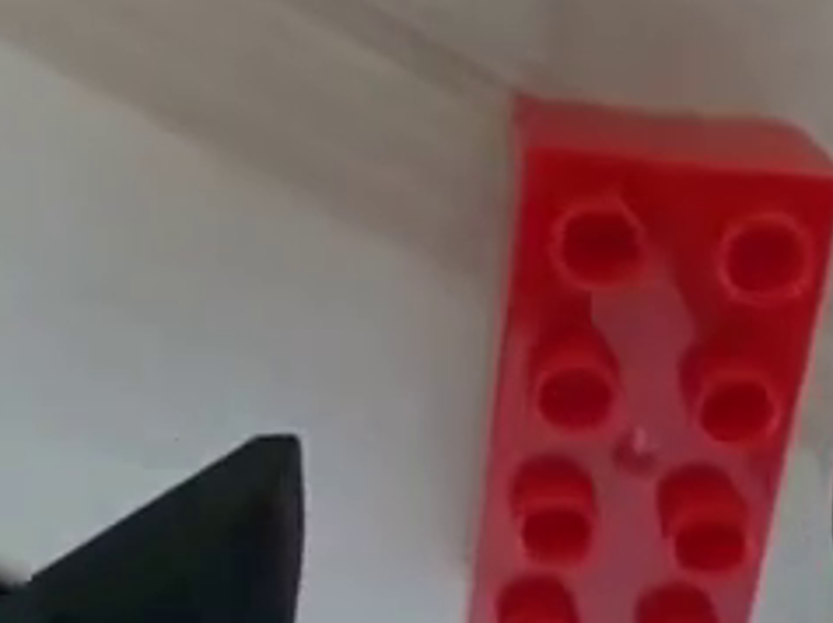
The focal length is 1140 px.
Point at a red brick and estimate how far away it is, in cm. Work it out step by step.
Pixel: (652, 390)
Endpoints: (494, 387), (794, 414)
Apparent size = √((794 - 494)² + (414 - 387)²) = 301 px
True size ≈ 3.0 cm
Depth = focal length · true size / apparent size = 1140 · 3.0 / 301 = 11.4 cm
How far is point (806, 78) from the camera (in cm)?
12.6
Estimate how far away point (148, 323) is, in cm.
13.9
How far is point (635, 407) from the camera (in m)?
0.12
